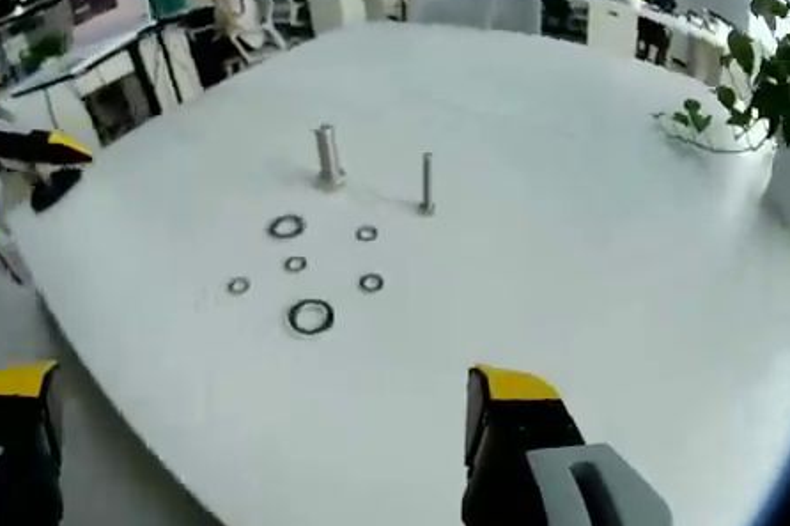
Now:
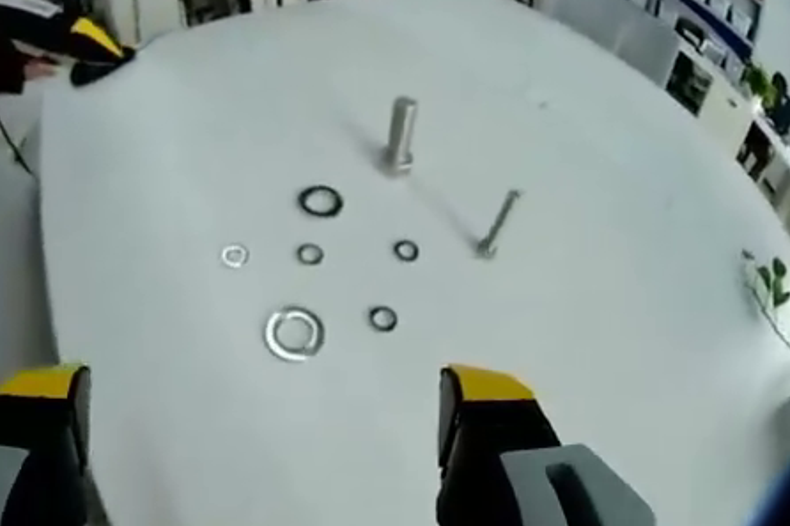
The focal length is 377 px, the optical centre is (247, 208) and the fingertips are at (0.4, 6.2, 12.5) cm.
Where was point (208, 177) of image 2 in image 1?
[189, 239]
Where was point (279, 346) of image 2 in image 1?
[300, 331]
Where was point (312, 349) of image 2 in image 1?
[327, 323]
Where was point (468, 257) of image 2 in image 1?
[415, 219]
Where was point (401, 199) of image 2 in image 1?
[347, 202]
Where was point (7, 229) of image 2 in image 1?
[26, 330]
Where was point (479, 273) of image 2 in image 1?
[429, 228]
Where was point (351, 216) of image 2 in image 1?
[314, 228]
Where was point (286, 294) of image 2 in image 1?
[290, 296]
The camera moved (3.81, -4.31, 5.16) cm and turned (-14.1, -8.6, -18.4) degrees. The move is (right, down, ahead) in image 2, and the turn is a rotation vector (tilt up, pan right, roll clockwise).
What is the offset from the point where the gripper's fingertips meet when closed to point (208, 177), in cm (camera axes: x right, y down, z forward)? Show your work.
In image 1: (189, 239)
Lens distortion: small
Corrected for the turn = (189, 239) rotated by (14.1, 8.6, 18.4) degrees = (253, 136)
Shift in x = 253 - 208 = 45 px
Pixels from centre = 253 - 247 = 6 px
Depth = (focal length · move right - pixels from centre · move ahead) / shift = (377 · 3.81 - 6 · 5.16) / 45 = (1436.37 - 30.96) / 45 = 1405.41 / 45 = 31.2 cm
Right of the camera = (x - centre x) · depth / focal length = (208 - 247) · 31.2 / 377 = -3.2 cm
Down from the camera = (y - centre y) · depth / focal length = (177 - 208) · 31.2 / 377 = -2.6 cm
From the fingertips = (right, down, depth) - fingertips = (-3.2, -2.6, 31.2) - (0.4, 6.2, 12.5) = (-3.6, -8.8, 18.7) cm
Between the fingers? no
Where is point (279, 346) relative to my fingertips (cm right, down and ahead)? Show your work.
In image 1: (300, 331)
Lens distortion: small
Corrected for the turn = (300, 331) rotated by (14.1, 8.6, 18.4) degrees = (328, 256)
Shift in y = 256 - 346 = -90 px
Pixels from centre = 256 - 208 = 48 px
Depth = (focal length · move down - pixels from centre · move ahead) / shift = (377 · (-4.31) - 48 · 5.16) / (-90) = (-1624.87 - 247.68) / (-90) = -1872.55 / (-90) = 20.8 cm
Right of the camera ≈ 1.9 cm
Down from the camera ≈ 8.0 cm
From the fingertips = (right, down, depth) - fingertips = (1.9, 8.0, 20.8) - (0.4, 6.2, 12.5) = (1.5, 1.8, 8.3) cm
Between the fingers? no
